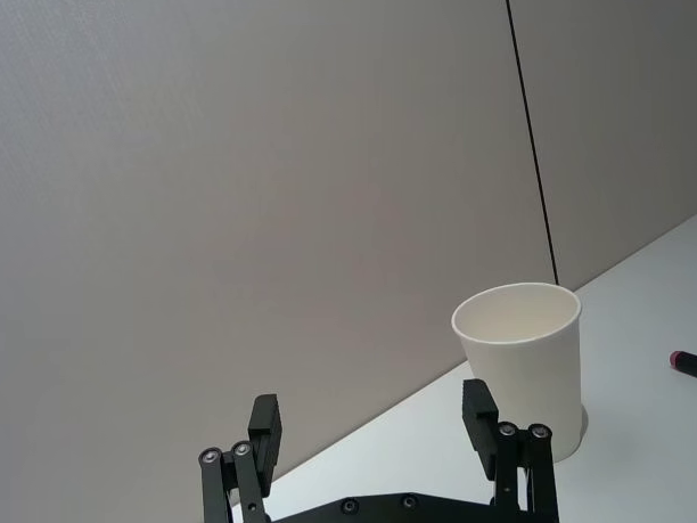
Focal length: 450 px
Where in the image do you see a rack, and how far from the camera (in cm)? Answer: The camera can't see the rack from here.
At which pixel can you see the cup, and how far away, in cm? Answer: 522,364, 28.0 centimeters
